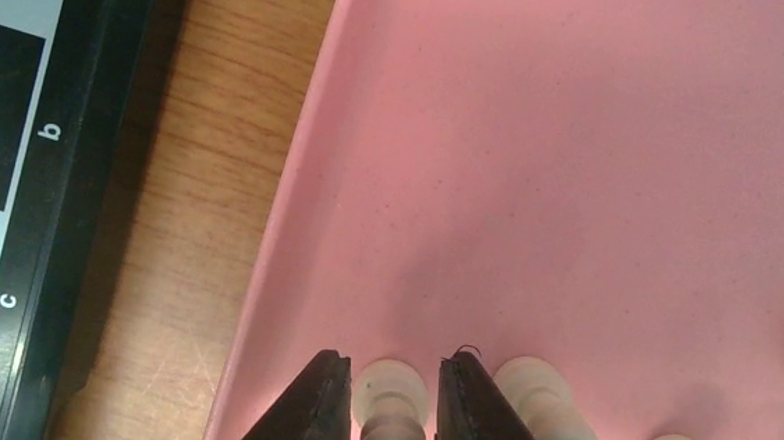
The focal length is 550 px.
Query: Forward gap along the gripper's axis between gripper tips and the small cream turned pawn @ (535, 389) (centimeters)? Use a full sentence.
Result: Counting only the direction the gripper points, the small cream turned pawn @ (535, 389) is ahead of the jaw tips by 0.8 centimeters.
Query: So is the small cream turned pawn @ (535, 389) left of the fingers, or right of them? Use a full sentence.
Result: Compared with the jaws, the small cream turned pawn @ (535, 389) is off to the right.
